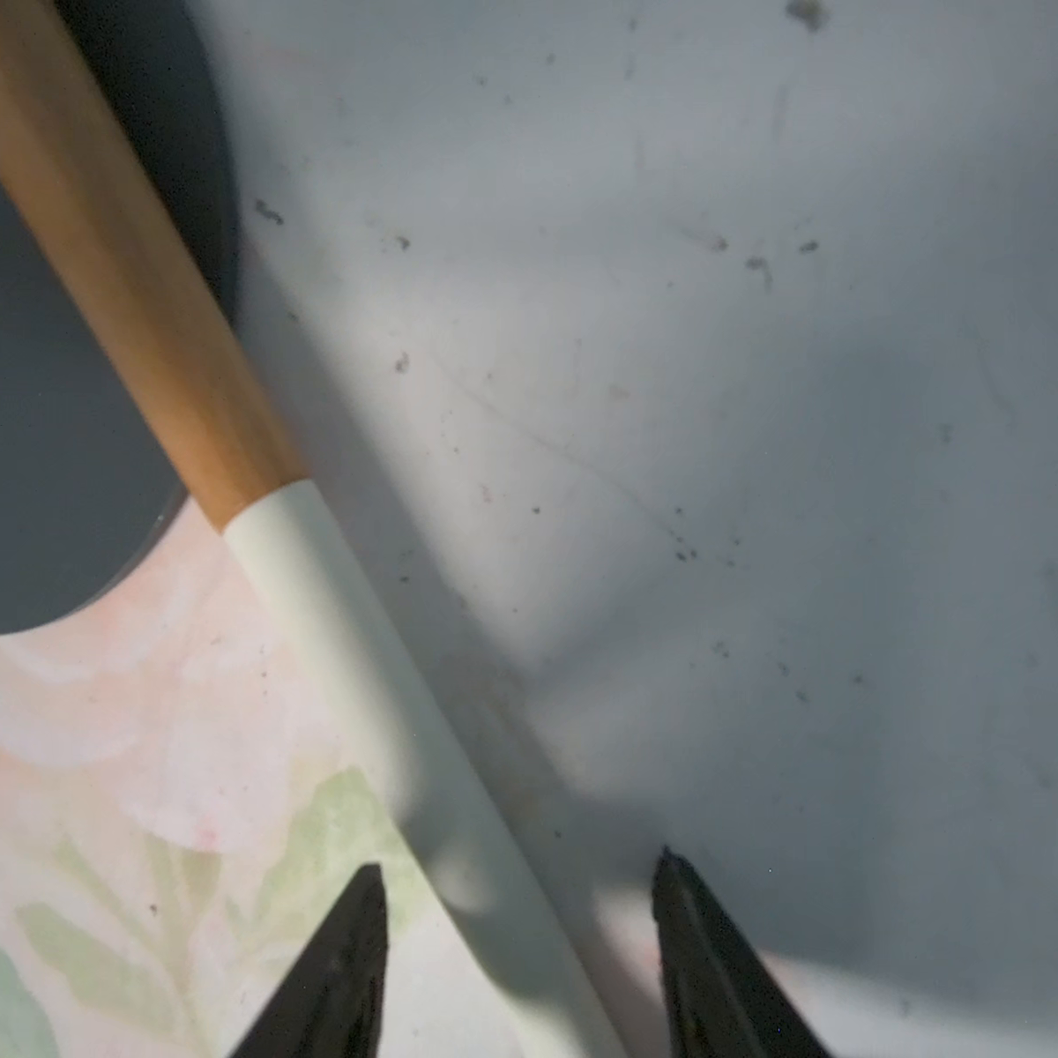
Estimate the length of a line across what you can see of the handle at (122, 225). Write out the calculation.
Physical span: about 1.8 cm
Edges: (53, 267), (161, 202)
Span in pixels = sqrt((161 - 53)^2 + (267 - 202)^2) = 126 px
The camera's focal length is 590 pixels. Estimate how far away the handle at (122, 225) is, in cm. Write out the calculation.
Depth = focal length * physical span / span in pixels = 590 * 1.8 / 126 = 8.4 cm
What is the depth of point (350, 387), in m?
0.099
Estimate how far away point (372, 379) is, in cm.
9.8
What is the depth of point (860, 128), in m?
0.077
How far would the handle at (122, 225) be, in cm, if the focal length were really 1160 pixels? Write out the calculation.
Depth = focal length * physical span / span in pixels = 1160 * 1.8 / 126 = 16.6 cm
